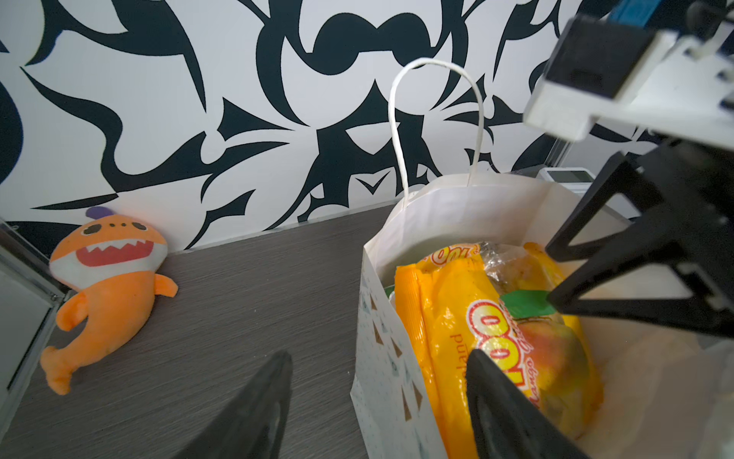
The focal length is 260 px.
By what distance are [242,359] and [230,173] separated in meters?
0.294

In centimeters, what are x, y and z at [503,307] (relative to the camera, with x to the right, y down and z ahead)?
(8.7, 5.6, 17.6)

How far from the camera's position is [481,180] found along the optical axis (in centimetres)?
23.9

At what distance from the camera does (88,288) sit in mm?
355

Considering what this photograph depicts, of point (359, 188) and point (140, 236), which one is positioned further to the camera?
point (359, 188)

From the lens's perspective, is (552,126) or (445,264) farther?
(445,264)

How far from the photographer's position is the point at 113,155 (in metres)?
0.384

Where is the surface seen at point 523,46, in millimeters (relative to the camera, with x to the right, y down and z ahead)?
(309, -339, 539)

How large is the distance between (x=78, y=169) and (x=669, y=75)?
624mm

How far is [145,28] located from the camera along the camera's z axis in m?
0.319

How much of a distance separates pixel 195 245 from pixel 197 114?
0.836 feet

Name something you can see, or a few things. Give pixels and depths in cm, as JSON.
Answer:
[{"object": "orange plush shark", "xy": [103, 286], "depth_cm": 35.6}, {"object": "yellow packet", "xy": [448, 330], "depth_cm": 16.1}]

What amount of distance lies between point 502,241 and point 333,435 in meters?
0.292

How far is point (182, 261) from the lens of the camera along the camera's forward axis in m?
0.470

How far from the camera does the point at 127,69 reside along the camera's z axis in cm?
33.6

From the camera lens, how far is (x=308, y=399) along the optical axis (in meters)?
0.333

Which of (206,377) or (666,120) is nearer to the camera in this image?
(666,120)

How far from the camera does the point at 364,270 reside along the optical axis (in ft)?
0.527
